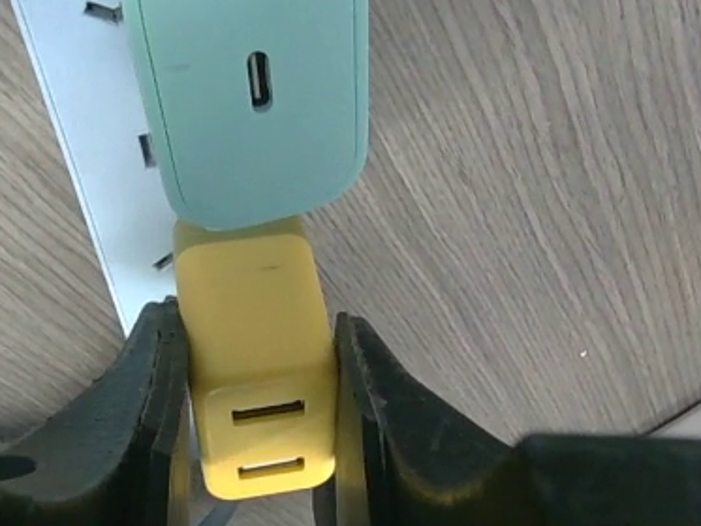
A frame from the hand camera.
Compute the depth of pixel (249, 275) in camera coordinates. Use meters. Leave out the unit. 0.129
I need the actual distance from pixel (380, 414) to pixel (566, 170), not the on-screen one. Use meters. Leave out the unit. 0.139
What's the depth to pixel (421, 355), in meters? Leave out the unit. 0.251
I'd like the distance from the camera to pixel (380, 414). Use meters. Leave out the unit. 0.090
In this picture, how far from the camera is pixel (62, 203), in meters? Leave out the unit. 0.171
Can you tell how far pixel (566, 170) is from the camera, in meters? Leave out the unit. 0.209
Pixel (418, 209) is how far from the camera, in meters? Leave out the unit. 0.204
